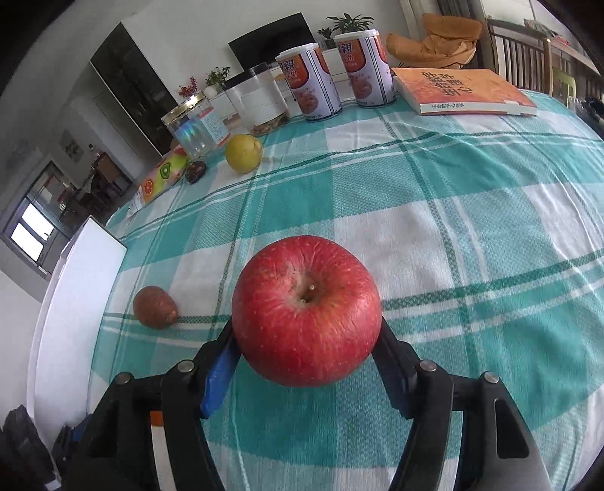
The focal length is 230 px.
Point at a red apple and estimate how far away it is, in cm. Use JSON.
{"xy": [307, 307], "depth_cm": 8.2}
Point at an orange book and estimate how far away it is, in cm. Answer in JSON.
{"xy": [433, 91], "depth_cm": 21.0}
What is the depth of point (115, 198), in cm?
304.7
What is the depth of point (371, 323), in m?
0.084
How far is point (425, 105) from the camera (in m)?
0.207
